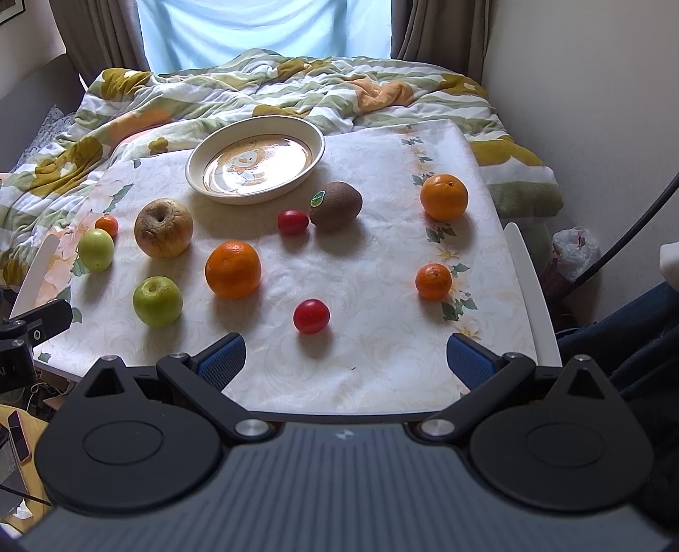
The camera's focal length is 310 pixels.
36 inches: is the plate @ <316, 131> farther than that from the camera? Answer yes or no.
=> no
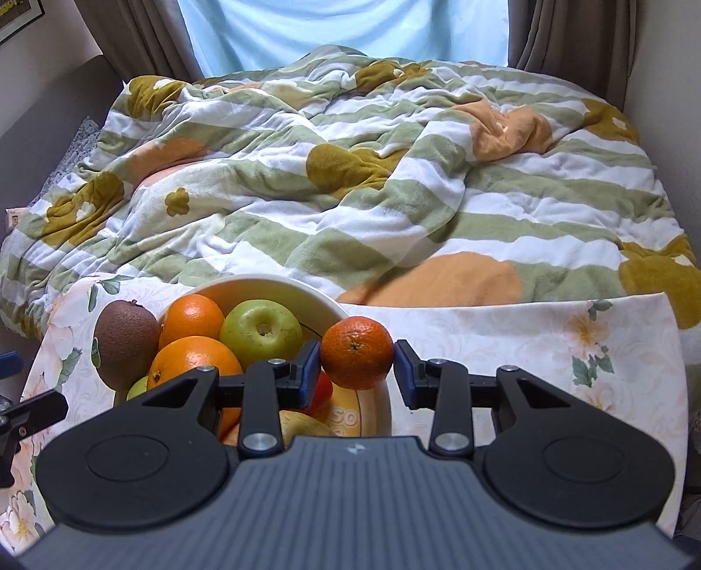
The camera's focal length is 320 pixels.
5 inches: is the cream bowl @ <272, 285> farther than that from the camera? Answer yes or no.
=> yes
